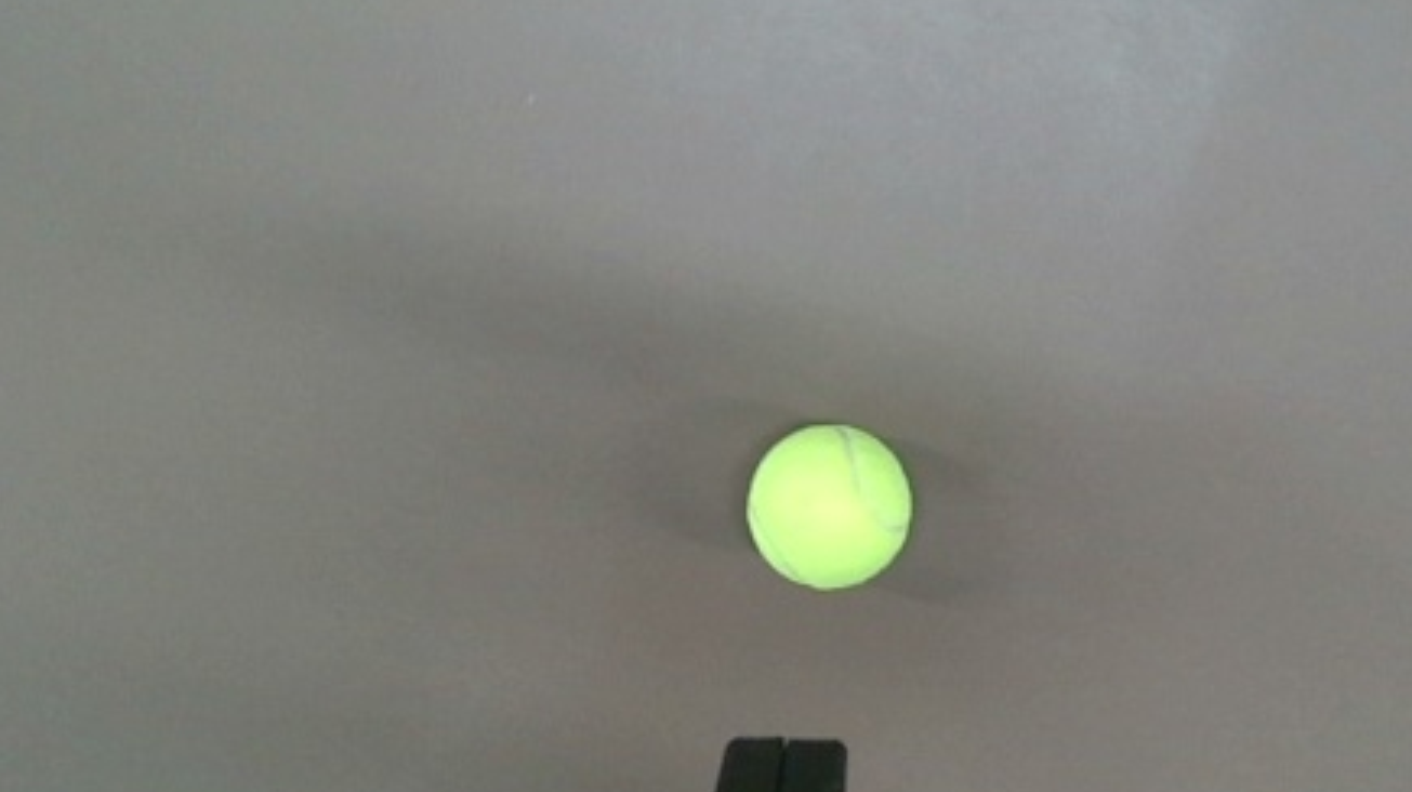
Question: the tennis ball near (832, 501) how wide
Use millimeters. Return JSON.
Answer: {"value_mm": 65}

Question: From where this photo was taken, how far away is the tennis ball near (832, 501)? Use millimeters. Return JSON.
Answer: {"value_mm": 496}

